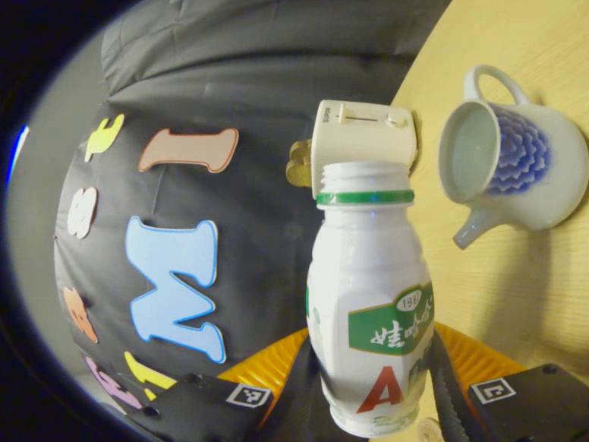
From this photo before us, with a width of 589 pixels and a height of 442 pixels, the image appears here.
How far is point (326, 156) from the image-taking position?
34.4 cm

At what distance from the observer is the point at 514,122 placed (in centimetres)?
8.4

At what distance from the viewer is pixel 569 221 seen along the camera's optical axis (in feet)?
0.27

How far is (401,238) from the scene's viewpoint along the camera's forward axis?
8.3 centimetres

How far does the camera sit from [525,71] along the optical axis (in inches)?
3.90

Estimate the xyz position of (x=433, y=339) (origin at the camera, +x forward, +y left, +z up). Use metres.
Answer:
(0.094, -0.064, -0.069)

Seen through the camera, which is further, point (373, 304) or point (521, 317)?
point (521, 317)

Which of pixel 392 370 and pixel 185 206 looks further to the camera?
pixel 185 206

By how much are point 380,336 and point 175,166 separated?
655mm

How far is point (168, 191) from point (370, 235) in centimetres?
61.4

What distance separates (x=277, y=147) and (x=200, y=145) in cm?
21.8

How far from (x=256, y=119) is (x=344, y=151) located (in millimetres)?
388

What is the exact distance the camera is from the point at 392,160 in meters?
0.33

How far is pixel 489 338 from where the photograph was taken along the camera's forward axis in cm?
15.1

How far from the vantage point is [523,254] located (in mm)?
128

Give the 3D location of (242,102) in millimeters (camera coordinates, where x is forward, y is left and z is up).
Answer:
(622, 176, 377)

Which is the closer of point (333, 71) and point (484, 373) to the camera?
point (484, 373)

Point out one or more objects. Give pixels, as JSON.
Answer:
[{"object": "water bottle", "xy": [370, 301]}, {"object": "teapot", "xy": [512, 157]}]
